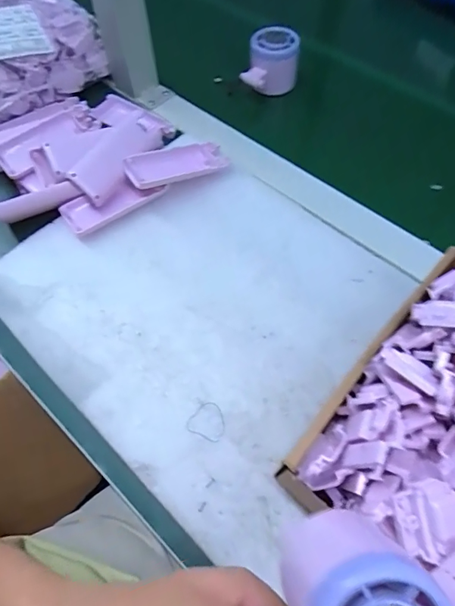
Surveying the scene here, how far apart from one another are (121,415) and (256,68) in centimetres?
41.1

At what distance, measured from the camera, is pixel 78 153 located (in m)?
0.41

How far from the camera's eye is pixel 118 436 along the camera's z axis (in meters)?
0.32

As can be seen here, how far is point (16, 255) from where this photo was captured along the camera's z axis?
1.310 feet

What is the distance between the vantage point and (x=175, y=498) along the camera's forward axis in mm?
299

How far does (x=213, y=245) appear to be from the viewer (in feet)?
1.32

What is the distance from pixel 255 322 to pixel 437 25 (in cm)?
67.2

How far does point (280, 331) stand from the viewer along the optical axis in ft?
1.19

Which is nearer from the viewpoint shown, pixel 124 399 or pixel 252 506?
pixel 252 506

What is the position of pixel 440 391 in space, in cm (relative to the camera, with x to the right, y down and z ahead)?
(11.5, 4.8, 23.2)

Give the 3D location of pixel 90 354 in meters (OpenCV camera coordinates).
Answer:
(-0.113, 0.042, 0.354)

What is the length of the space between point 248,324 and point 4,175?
30.0 centimetres

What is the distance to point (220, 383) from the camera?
1.113 feet

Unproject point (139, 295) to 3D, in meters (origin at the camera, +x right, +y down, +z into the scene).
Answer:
(-0.078, -0.007, 0.377)

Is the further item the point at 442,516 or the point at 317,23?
the point at 317,23

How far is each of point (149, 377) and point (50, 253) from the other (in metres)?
0.16

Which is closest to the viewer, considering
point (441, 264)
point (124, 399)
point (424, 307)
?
point (424, 307)

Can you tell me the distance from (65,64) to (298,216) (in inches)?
13.03

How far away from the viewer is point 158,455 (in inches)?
12.31

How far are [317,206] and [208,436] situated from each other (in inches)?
9.81

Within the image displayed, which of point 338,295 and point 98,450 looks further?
point 338,295

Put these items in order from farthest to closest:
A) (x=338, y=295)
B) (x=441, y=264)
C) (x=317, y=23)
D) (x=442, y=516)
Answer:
1. (x=317, y=23)
2. (x=338, y=295)
3. (x=441, y=264)
4. (x=442, y=516)

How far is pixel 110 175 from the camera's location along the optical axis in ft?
1.38
